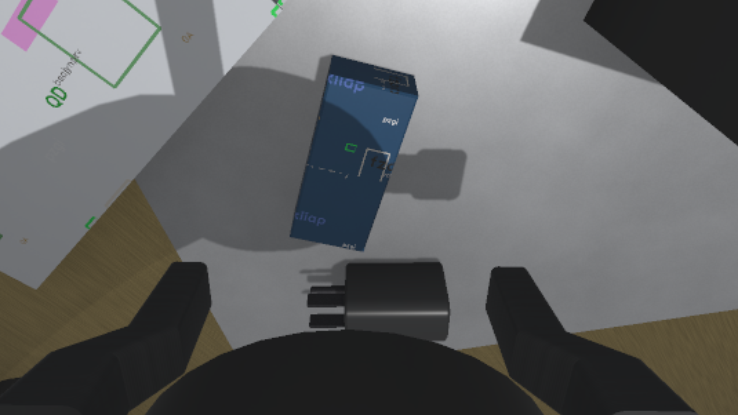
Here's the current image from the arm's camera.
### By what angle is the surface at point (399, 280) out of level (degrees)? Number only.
90

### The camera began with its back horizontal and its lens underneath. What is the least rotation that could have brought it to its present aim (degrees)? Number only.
37

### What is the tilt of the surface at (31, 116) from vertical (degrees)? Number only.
90

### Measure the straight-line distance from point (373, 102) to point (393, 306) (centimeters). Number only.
8.6

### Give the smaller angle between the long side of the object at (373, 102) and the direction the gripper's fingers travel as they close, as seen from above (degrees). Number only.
77

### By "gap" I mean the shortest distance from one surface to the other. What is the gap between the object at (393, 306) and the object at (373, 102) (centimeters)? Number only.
1.9

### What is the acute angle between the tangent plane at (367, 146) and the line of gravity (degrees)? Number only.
90

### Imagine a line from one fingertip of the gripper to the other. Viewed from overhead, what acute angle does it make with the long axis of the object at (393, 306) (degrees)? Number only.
3

